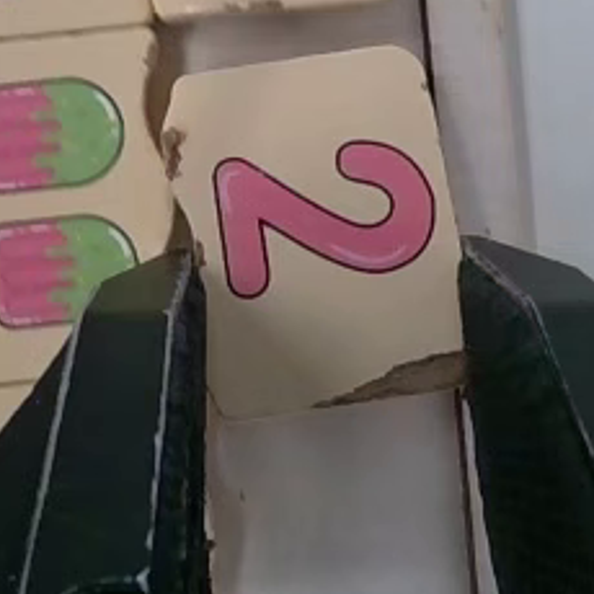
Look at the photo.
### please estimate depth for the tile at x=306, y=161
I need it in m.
0.101 meters

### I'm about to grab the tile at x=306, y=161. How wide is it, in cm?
2.5 centimeters

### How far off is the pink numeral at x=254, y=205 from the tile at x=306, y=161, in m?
0.007 meters

